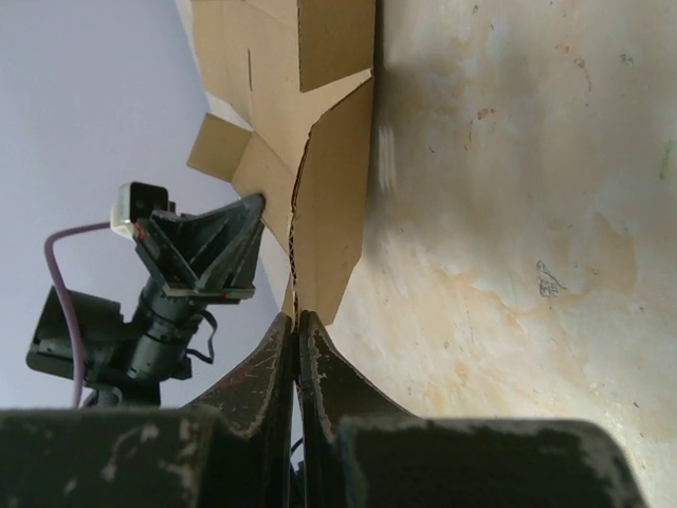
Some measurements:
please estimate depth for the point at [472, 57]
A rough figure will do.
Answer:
138 millimeters.
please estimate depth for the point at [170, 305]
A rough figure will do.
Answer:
373 millimeters.
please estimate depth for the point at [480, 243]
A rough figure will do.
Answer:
166 millimeters.
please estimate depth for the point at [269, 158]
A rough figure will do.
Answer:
337 millimeters.
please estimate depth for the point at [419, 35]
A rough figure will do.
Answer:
157 millimeters.
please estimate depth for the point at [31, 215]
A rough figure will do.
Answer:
684 millimeters.
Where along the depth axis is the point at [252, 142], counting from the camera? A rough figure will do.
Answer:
357 millimeters.
